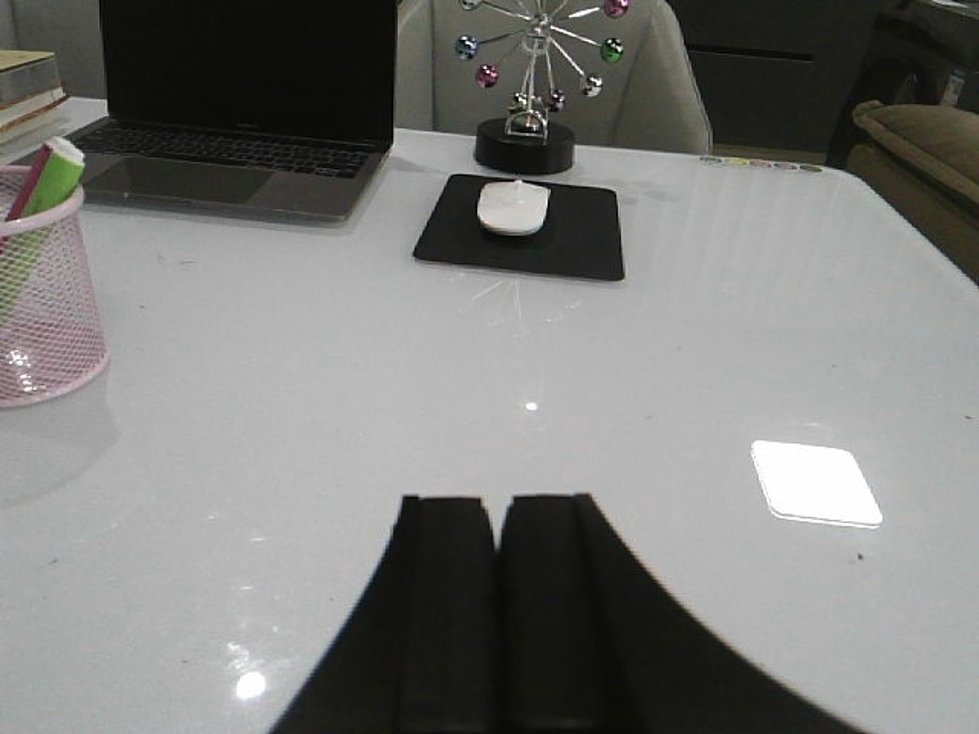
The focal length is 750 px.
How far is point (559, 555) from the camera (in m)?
0.100
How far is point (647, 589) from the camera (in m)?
0.088
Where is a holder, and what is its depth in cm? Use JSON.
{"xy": [52, 343], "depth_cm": 39.0}
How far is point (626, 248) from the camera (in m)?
0.624
